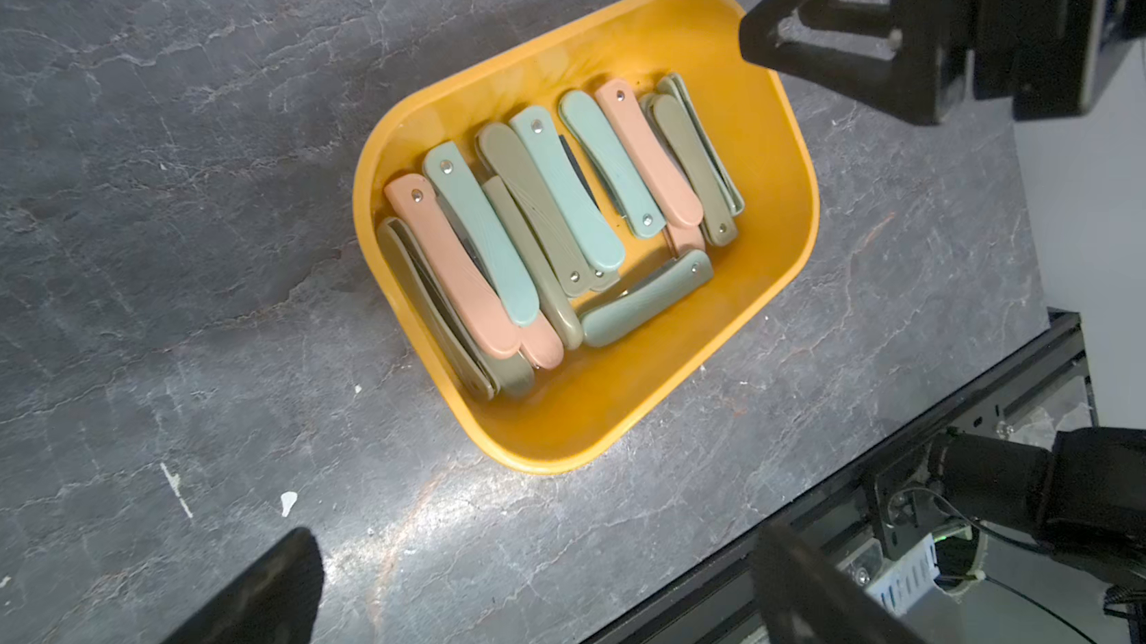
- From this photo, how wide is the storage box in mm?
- ~163 millimetres
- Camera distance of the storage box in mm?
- ~273 millimetres
